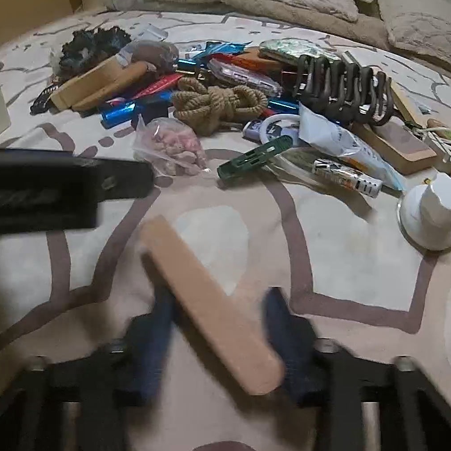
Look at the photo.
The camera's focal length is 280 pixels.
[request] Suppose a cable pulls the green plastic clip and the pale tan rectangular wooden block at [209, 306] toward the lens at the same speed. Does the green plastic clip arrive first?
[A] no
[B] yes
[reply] [A] no
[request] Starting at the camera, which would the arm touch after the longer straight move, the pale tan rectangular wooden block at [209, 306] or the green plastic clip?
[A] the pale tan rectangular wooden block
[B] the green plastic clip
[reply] [B] the green plastic clip
